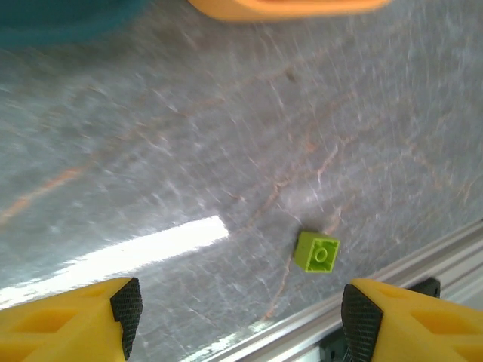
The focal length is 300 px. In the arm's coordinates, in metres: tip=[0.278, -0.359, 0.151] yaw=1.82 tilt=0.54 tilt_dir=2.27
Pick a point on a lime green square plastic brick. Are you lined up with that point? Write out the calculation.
Lime green square plastic brick: pixel (315, 252)
Where the gripper would land: (152, 193)
Gap right in the image ≈ 0.133 m
Gap up in the image ≈ -0.069 m
Image right, in the arm's axes = (cos(yaw), sin(yaw)) = (cos(1.82), sin(1.82)) = (-0.247, 0.969)
Image up, in the arm's axes = (-sin(yaw), cos(yaw)) = (-0.969, -0.247)
Move = gap right · image right + gap up · image up = 0.133 · (-0.247, 0.969) + (-0.069) · (-0.969, -0.247) = (0.034, 0.146) m
New position = tip + move = (0.278, -0.359) + (0.034, 0.146) = (0.312, -0.213) m
Distance to move = √(0.034² + 0.146²) = 0.150 m
Lined up (within 0.02 m)? 0.150 ≥ 0.02, so no
